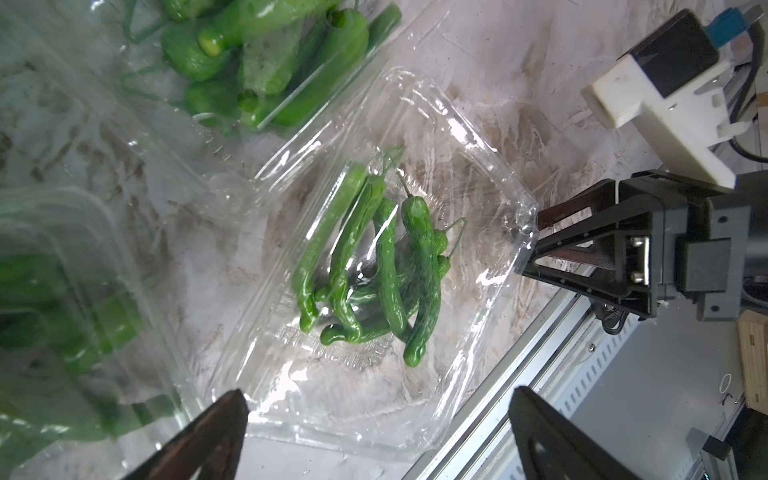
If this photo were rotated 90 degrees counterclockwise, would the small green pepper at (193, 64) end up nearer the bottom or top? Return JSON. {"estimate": "bottom"}
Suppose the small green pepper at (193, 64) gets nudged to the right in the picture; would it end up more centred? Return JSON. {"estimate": "yes"}
